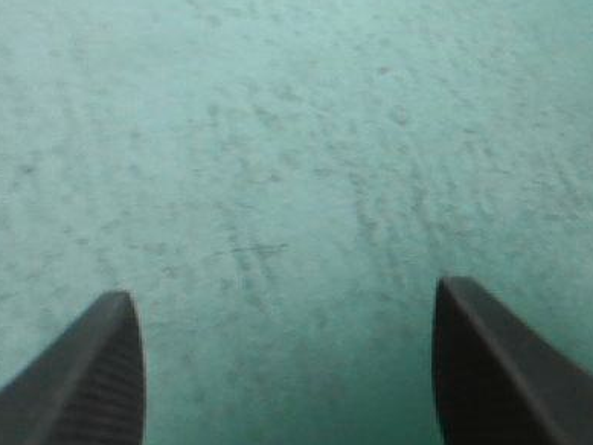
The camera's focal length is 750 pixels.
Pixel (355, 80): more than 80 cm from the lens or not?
no
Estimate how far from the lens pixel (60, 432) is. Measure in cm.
about 8.3 cm
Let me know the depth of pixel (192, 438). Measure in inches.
about 9.6 in
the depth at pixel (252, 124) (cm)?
about 30.3 cm
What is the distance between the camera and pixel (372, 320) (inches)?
about 11.1 in
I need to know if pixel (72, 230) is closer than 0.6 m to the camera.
yes
